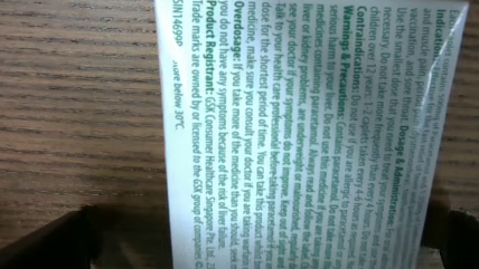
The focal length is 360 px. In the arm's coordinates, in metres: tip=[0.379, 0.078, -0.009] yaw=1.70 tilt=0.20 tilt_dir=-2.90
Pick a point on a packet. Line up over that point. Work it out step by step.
Packet: at (307, 71)
Going straight down, the gripper lands at: (266, 223)
Offset right in the picture ≈ 0.010 m
Offset up in the picture ≈ 0.042 m
Picture right, in the arm's axes = (cos(yaw), sin(yaw)) = (cos(1.70), sin(1.70)) = (-0.129, 0.992)
Picture up, in the arm's axes = (-sin(yaw), cos(yaw)) = (-0.992, -0.129)
Move = offset right * picture right + offset up * picture up = 0.010 * (-0.129, 0.992) + 0.042 * (-0.992, -0.129) = (-0.043, 0.005) m
Goal = tip + move = (0.379, 0.078) + (-0.043, 0.005) = (0.336, 0.083) m
Distance to move = sqrt((-0.043)^2 + 0.005^2) = 0.043 m
Lined up to begin with (within 0.02 m)? 0.043 >= 0.02, so no
